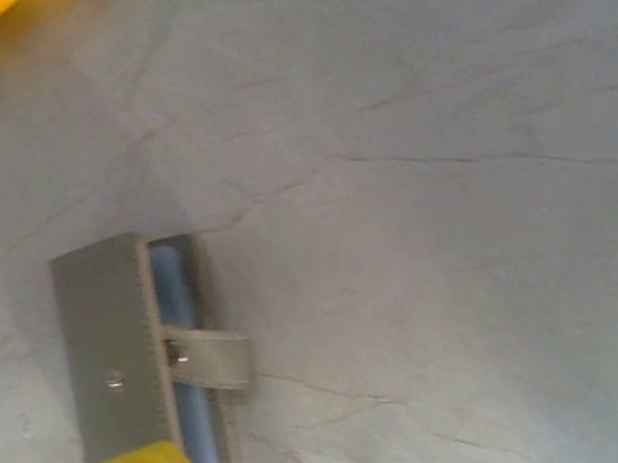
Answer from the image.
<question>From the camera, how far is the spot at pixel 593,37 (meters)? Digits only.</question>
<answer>0.190</answer>
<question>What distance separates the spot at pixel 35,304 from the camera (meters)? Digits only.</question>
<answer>0.282</answer>
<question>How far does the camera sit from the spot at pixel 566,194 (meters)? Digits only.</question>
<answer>0.192</answer>
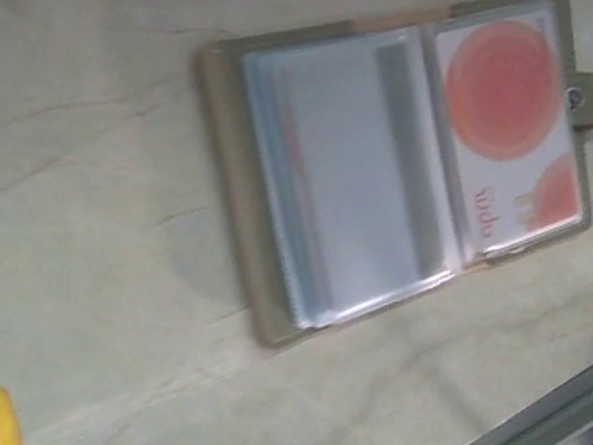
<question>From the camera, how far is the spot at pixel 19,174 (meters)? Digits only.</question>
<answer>0.195</answer>
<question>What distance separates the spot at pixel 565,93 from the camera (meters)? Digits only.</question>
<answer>0.261</answer>
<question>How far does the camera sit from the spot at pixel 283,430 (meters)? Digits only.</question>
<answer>0.241</answer>
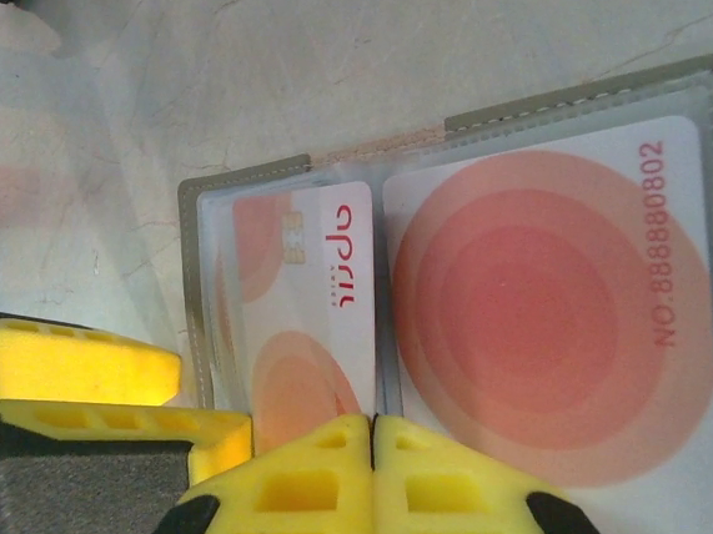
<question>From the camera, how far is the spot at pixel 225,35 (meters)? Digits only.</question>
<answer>0.155</answer>
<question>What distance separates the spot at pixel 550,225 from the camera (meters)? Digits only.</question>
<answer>0.079</answer>
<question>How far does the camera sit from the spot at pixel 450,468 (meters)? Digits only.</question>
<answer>0.071</answer>
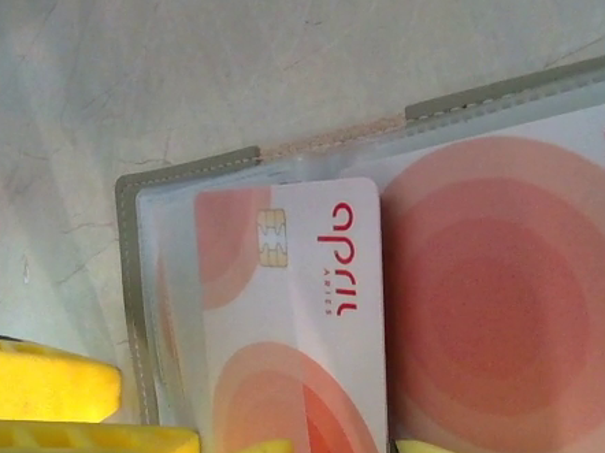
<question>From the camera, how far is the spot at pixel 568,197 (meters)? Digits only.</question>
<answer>0.076</answer>
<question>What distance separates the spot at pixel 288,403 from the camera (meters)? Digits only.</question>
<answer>0.109</answer>
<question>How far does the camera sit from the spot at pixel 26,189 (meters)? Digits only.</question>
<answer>0.239</answer>
